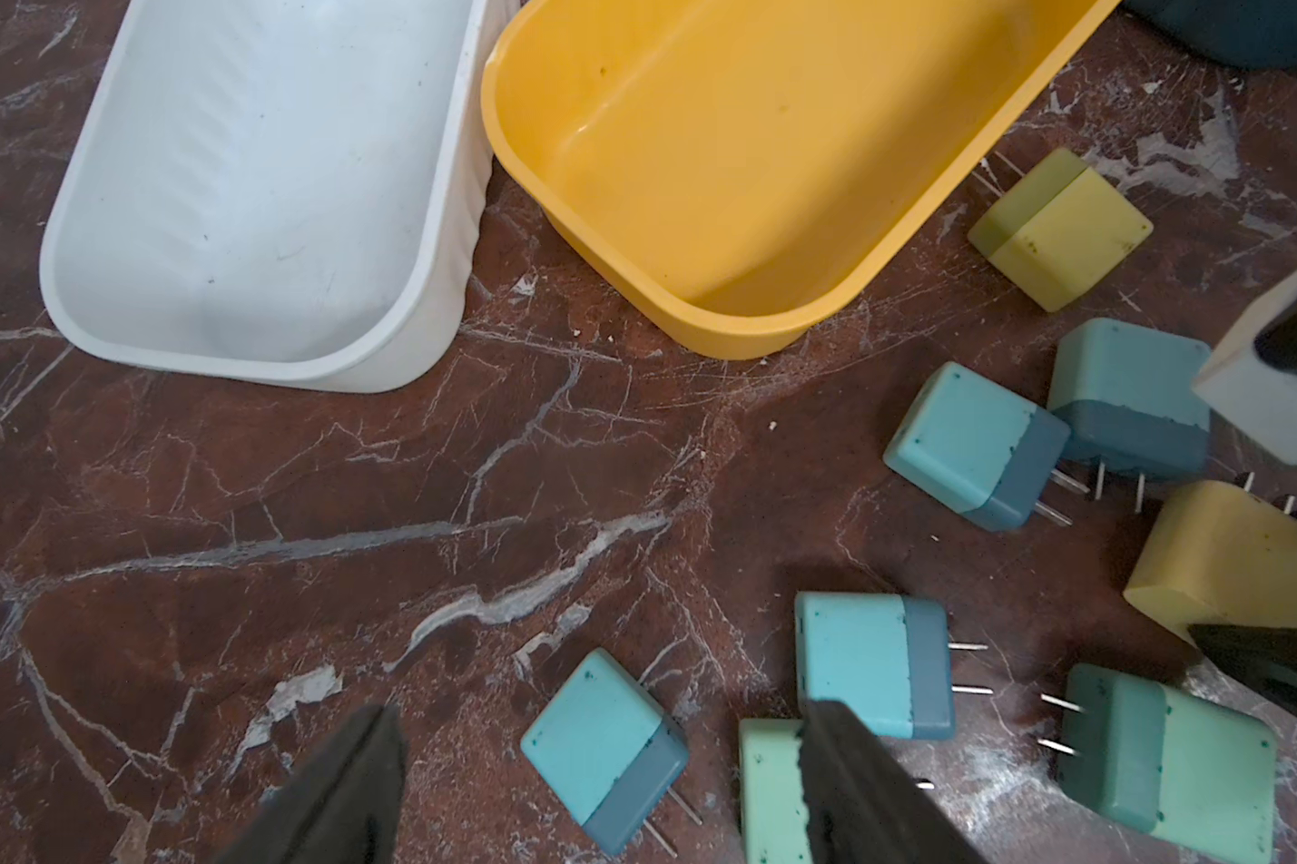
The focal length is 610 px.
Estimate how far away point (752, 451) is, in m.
0.249
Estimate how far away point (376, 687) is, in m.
0.244
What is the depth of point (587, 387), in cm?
26.4
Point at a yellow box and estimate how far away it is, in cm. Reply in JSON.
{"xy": [1233, 564], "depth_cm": 19.5}
